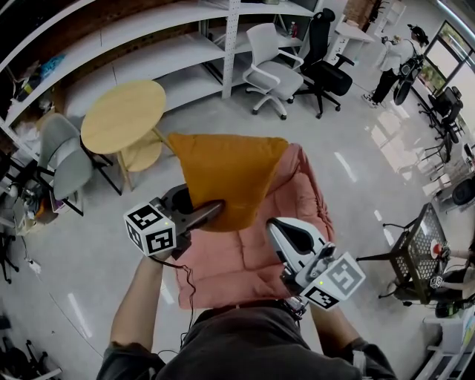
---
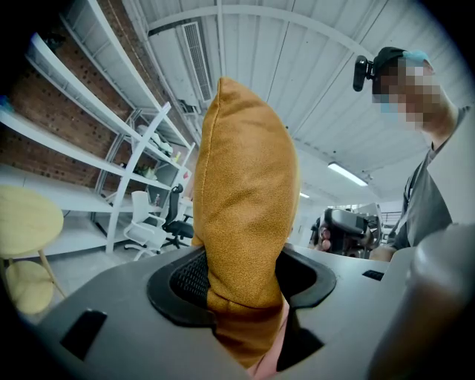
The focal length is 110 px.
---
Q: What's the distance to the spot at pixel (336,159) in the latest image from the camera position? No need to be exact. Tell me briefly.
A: 2.1 meters, roughly.
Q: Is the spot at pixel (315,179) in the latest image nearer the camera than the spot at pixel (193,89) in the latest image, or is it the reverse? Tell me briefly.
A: That's the spot at pixel (193,89) in the latest image.
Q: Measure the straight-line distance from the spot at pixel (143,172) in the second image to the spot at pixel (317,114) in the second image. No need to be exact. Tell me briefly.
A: The distance is about 2.8 meters.
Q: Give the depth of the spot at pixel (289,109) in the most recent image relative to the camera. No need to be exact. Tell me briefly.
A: I'd say 1.5 meters.
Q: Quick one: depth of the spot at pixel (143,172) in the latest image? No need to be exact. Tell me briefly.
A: Looks like 1.3 meters.
